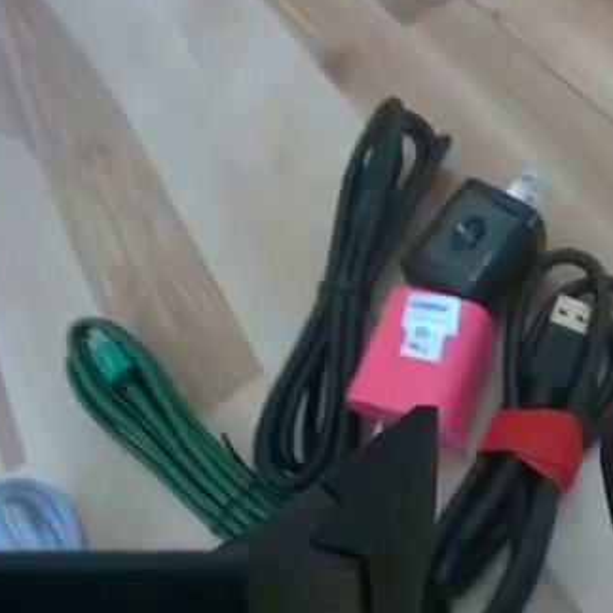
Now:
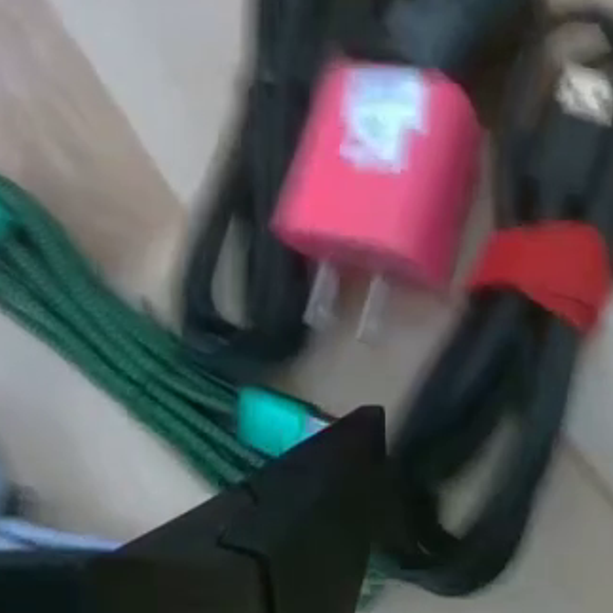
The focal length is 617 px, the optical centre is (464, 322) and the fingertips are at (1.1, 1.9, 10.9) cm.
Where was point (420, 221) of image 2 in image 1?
[451, 401]
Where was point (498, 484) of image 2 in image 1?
[496, 599]
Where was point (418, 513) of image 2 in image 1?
out of view
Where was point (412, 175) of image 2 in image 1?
[448, 368]
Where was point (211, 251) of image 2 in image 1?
[292, 408]
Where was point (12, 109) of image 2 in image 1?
[134, 276]
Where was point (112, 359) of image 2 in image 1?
[201, 483]
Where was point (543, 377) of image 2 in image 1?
[533, 520]
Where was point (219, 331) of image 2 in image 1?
[289, 467]
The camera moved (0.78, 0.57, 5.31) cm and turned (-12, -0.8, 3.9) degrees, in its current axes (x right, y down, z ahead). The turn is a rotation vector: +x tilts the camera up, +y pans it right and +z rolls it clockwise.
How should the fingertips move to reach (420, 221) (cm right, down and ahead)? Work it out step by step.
Match in image 1: (451, 401)
Lens distortion: small
With the camera's turn undone = (451, 401) rotated by (12, 0.8, -3.9) degrees = (461, 272)
Shift in y = 272 - 221 = 51 px
Pixels from centre = 272 - 322 = -50 px
Depth = (focal length * move down - pixels from centre * move ahead) / shift = (617 * 0.57 - (-50) * 5.31) / 51 = (351.69 - (-265.5)) / 51 = 617.19 / 51 = 12.1 cm
Right of the camera = (x - centre x) * depth / focal length = (420 - 464) * 12.1 / 617 = -0.9 cm
Down from the camera = (y - centre y) * depth / focal length = (221 - 322) * 12.1 / 617 = -2.0 cm
From the fingertips = (right, down, depth) - fingertips = (-0.9, -2.0, 12.1) - (1.1, 1.9, 10.9) = (-2.0, -3.9, 1.2) cm
Between the fingers? no
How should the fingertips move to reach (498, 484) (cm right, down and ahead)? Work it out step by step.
Match in image 1: (496, 599)
Lens distortion: small
With the camera's turn undone = (496, 599) rotated by (12, 0.8, -3.9) degrees = (516, 453)
Shift in y = 453 - 484 = -31 px
Pixels from centre = 453 - 322 = 131 px
Depth = (focal length * move down - pixels from centre * move ahead) / shift = (617 * 0.57 - 131 * 5.31) / (-31) = (351.69 - 695.61) / (-31) = -343.92 / (-31) = 11.1 cm
Right of the camera = (x - centre x) * depth / focal length = (498 - 464) * 11.1 / 617 = 0.6 cm
Down from the camera = (y - centre y) * depth / focal length = (484 - 322) * 11.1 / 617 = 2.9 cm
From the fingertips = (right, down, depth) - fingertips = (0.6, 2.9, 11.1) - (1.1, 1.9, 10.9) = (-0.5, 1.0, 0.2) cm
Between the fingers? maybe
